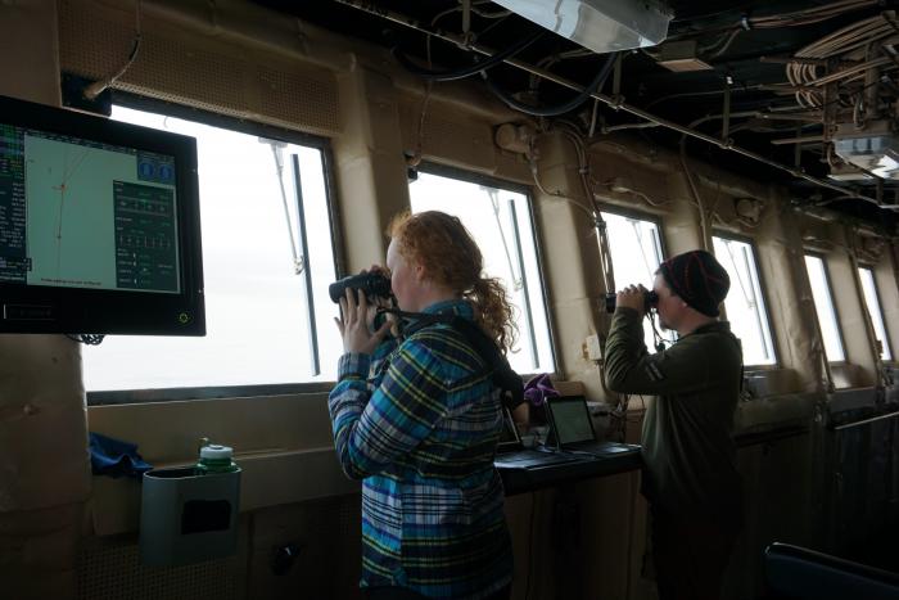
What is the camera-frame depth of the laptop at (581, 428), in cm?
254.3
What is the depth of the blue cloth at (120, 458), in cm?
163.1
